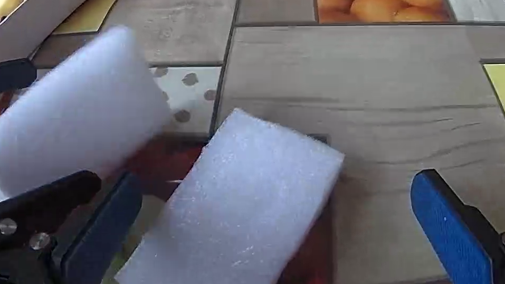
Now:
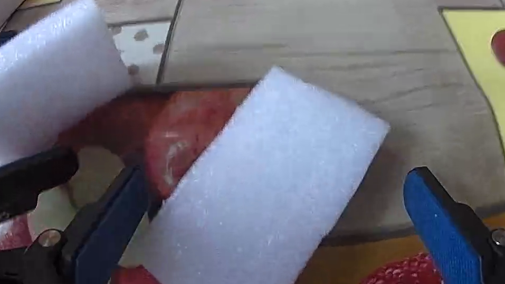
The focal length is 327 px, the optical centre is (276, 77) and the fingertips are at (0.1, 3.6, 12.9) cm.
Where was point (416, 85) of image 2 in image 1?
[460, 141]
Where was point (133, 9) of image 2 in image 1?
[178, 49]
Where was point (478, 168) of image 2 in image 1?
out of view
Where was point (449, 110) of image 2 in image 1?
[490, 167]
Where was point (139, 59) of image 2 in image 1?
[189, 106]
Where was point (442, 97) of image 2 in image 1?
[484, 153]
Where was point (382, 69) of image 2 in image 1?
[430, 125]
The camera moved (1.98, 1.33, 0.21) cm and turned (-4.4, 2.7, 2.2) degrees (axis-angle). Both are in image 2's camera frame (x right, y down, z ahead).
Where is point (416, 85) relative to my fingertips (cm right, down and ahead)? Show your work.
Match in image 1: (460, 141)
Lens distortion: too large to triangulate
Depth by eye ≈ 14.5 cm
Right of the camera ≈ 6.7 cm
Down from the camera ≈ 0.4 cm
From the fingertips = (right, down, depth) - fingertips = (6.7, 0.4, 14.5) - (0.1, 3.6, 12.9) = (6.6, -3.2, 1.6) cm
Between the fingers? no
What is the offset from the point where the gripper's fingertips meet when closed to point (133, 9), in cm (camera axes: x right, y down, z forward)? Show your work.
Match in image 1: (178, 49)
Lens distortion: too large to triangulate
Depth by eye ≈ 19.1 cm
Right of the camera ≈ -9.1 cm
Down from the camera ≈ -4.4 cm
From the fingertips = (right, down, depth) - fingertips = (-9.1, -4.4, 19.1) - (0.1, 3.6, 12.9) = (-9.2, -8.0, 6.2) cm
Between the fingers? no
